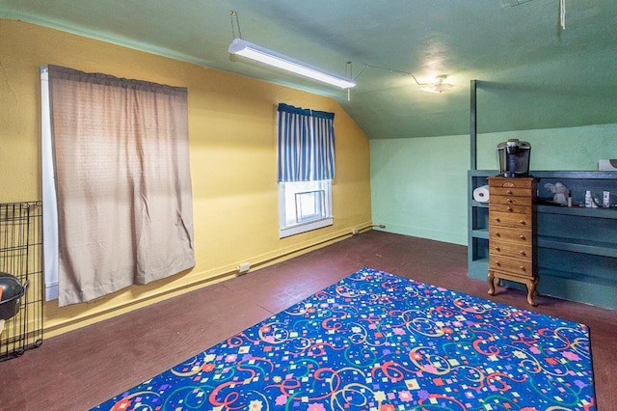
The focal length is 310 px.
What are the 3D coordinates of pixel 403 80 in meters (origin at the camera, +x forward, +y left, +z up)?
(3.98, -1.22, 1.61)

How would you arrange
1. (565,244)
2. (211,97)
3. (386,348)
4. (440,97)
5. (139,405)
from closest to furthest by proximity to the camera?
(139,405) < (386,348) < (565,244) < (211,97) < (440,97)

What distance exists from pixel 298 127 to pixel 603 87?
11.7 ft

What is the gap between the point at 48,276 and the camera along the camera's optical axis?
2574 millimetres

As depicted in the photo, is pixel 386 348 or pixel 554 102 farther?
pixel 554 102

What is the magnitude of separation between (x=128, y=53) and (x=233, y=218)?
202 cm

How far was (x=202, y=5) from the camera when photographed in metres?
2.15

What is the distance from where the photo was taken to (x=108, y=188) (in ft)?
9.16

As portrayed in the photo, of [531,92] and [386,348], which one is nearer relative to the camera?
[386,348]

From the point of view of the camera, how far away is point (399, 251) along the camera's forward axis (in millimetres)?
4867

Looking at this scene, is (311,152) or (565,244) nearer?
(565,244)

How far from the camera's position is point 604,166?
340 cm

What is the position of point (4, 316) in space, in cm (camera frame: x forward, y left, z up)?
(210, 207, -76)

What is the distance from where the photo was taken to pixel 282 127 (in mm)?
4410

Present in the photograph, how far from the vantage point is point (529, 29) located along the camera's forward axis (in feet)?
8.13

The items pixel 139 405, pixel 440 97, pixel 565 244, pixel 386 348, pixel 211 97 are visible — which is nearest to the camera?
pixel 139 405

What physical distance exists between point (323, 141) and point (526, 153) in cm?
283

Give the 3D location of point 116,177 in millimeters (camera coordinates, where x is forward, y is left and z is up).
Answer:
(2834, 1761, 260)

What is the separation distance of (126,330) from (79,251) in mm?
788

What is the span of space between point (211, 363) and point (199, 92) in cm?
274

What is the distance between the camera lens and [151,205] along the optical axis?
3.08 metres

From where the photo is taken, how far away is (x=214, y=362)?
2.21 meters

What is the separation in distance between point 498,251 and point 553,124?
2.24 metres
